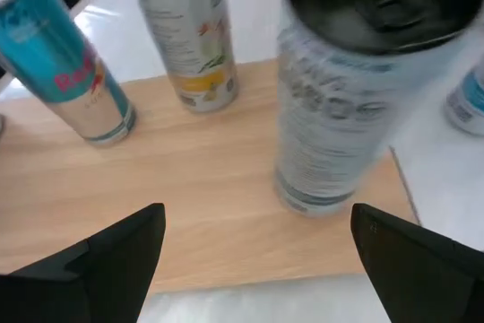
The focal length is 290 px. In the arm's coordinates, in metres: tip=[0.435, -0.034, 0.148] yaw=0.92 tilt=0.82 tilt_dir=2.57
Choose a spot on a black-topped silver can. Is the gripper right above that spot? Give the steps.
Black-topped silver can: pixel (365, 48)
Going straight down, the gripper lands at: (257, 260)
Offset right in the image ≈ 0.030 m
Offset up in the image ≈ 0.029 m
Image right, in the arm's axes = (cos(yaw), sin(yaw)) = (cos(0.92), sin(0.92)) = (0.606, 0.796)
Image up, in the arm's axes = (-sin(yaw), cos(yaw)) = (-0.796, 0.606)
Move = offset right · image right + offset up · image up = 0.030 · (0.606, 0.796) + 0.029 · (-0.796, 0.606) = (-0.005, 0.041) m
Goal = tip + move = (0.435, -0.034) + (-0.005, 0.041) = (0.430, 0.007) m
Distance to move = √((-0.005)² + 0.041²) = 0.041 m
Lined up (within 0.02 m)? 0.041 ≥ 0.02, so no
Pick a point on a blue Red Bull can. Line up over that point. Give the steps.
Blue Red Bull can: pixel (30, 36)
Going straight down, the gripper lands at: (257, 260)
Offset right in the image ≈ -0.118 m
Offset up in the image ≈ 0.100 m
Image right, in the arm's axes = (cos(yaw), sin(yaw)) = (cos(0.92), sin(0.92)) = (0.606, 0.796)
Image up, in the arm's axes = (-sin(yaw), cos(yaw)) = (-0.796, 0.606)
Move = offset right · image right + offset up · image up = -0.118 · (0.606, 0.796) + 0.100 · (-0.796, 0.606) = (-0.151, -0.033) m
Goal = tip + move = (0.435, -0.034) + (-0.151, -0.033) = (0.284, -0.067) m
Distance to move = √((-0.151)² + (-0.033)²) = 0.155 m
Lined up before the move (within 0.02 m)? 0.155 ≥ 0.02, so no
